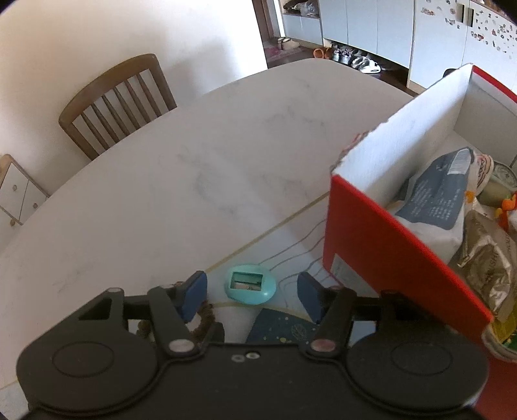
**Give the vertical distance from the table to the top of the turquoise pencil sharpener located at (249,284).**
It reaches 2.1cm.

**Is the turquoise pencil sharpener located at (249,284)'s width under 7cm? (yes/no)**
yes

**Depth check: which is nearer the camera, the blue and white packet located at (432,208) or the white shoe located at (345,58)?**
Going with the blue and white packet.

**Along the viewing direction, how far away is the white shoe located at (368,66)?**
Somewhere near 156.6cm.

